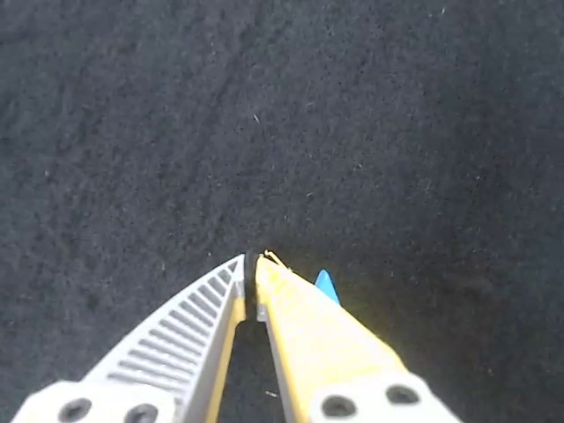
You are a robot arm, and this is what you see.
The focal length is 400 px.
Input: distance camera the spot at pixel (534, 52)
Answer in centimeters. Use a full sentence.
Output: The spot at pixel (534, 52) sits 14.1 centimeters from the camera.
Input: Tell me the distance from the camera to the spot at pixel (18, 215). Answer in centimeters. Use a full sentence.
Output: The spot at pixel (18, 215) appears at a camera distance of 12.7 centimeters.
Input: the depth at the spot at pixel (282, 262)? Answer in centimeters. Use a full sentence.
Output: The distance between the lens and the spot at pixel (282, 262) is 13.4 centimeters.
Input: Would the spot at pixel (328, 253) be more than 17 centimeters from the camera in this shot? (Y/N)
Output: N.
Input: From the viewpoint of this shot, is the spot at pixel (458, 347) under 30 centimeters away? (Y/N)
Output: Y.
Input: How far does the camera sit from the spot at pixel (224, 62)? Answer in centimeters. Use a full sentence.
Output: The spot at pixel (224, 62) sits 13.2 centimeters from the camera.
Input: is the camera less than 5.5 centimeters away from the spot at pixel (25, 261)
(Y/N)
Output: N.
